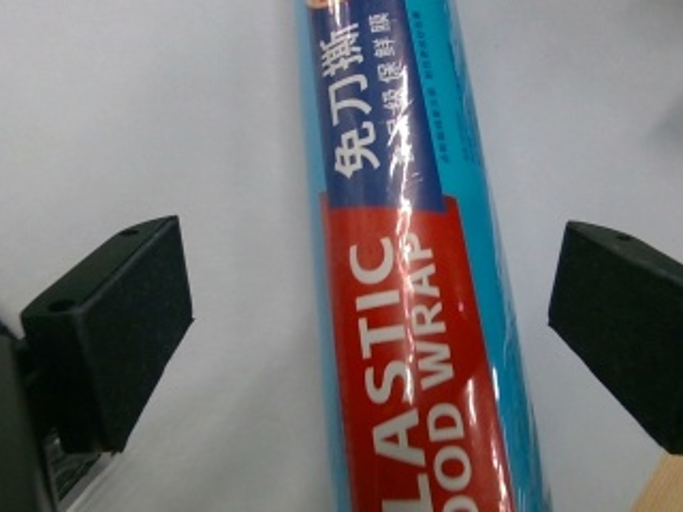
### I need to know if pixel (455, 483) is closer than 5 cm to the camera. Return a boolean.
false

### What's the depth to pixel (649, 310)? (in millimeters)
roughly 75 mm

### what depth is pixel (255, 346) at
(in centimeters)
roughly 17.0 cm

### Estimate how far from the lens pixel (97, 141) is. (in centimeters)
roughly 19.0 cm

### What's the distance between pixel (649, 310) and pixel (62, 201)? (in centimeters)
roughly 19.6 cm

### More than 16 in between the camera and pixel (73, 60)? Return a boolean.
false

